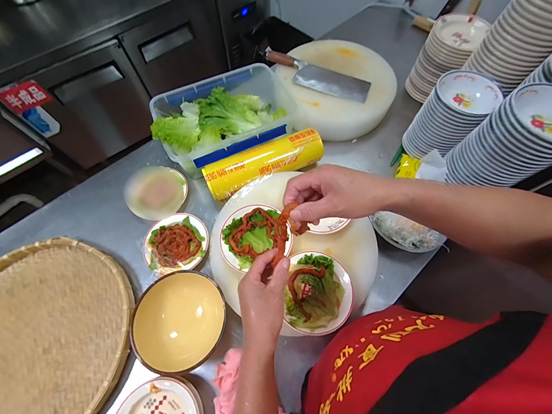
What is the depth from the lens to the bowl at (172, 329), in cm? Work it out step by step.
Edge pixels: (178, 271), (178, 374)
Real size across the line of sight ≈ 21.7 cm
Size in the image = 374 - 271 = 103 px
Focal length ≈ 240 px
Distance = focal length · real size / size in the image = 240 · 21.7 / 103 = 50.6 cm
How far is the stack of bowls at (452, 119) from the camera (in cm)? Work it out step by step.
Edge pixels: (407, 153), (485, 76)
Real size across the line of sight ≈ 29.0 cm
Size in the image = √((485 - 407)² + (153 - 76)²) = 110 px
Distance = focal length · real size / size in the image = 240 · 29.0 / 110 = 63.3 cm
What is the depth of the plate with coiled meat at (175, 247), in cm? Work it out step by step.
Edge pixels: (143, 244), (208, 244)
Real size across the line of sight ≈ 16.5 cm
Size in the image = 208 - 143 = 65 px
Distance = focal length · real size / size in the image = 240 · 16.5 / 65 = 60.9 cm
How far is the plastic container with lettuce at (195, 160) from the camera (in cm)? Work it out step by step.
Edge pixels: (162, 144), (284, 85)
Real size across the line of sight ≈ 40.2 cm
Size in the image = √((284 - 162)² + (144 - 85)²) = 136 px
Distance = focal length · real size / size in the image = 240 · 40.2 / 136 = 70.9 cm
